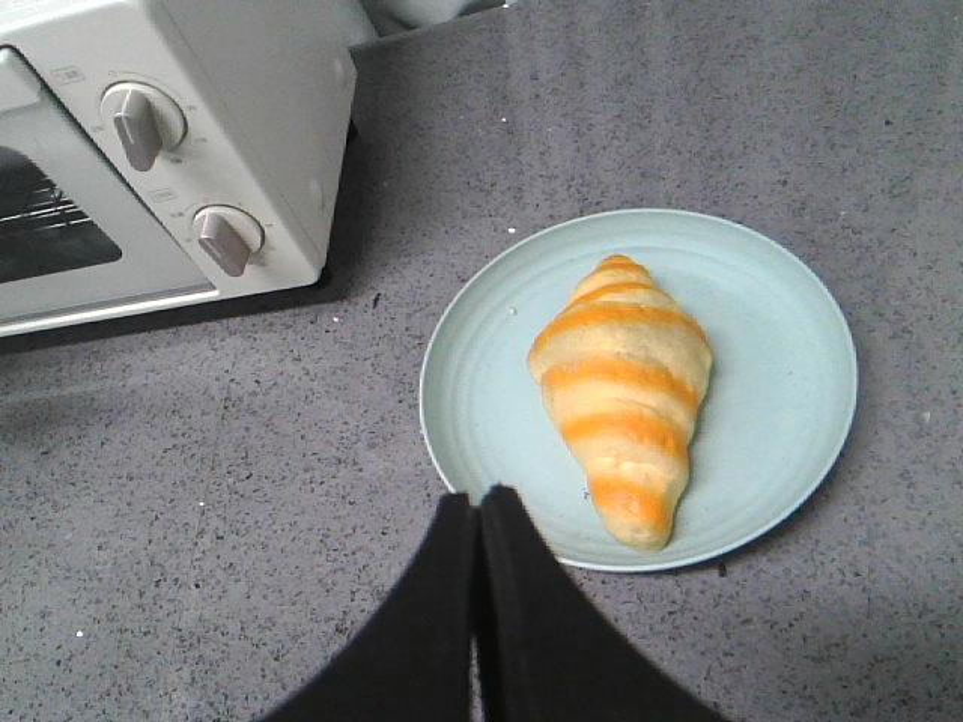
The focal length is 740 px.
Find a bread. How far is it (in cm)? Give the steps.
Pixel: (620, 364)
Edges: (565, 437), (710, 364)
Apparent size = sqrt((710 - 565)**2 + (437 - 364)**2) = 162 px
Real size ~ 7.4 cm
Distance from the camera = focal length * real size / apparent size = 740 * 7.4 / 162 = 33.8 cm
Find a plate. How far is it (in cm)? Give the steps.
Pixel: (780, 399)
Edges: (474, 276), (810, 493)
Apparent size = sqrt((810 - 474)**2 + (493 - 276)**2) = 400 px
Real size ~ 19.6 cm
Distance from the camera = focal length * real size / apparent size = 740 * 19.6 / 400 = 36.3 cm
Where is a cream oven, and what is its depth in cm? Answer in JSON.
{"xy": [172, 128], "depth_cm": 33.6}
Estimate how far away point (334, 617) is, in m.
0.336
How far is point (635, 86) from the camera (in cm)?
50.6
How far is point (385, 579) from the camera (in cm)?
34.1
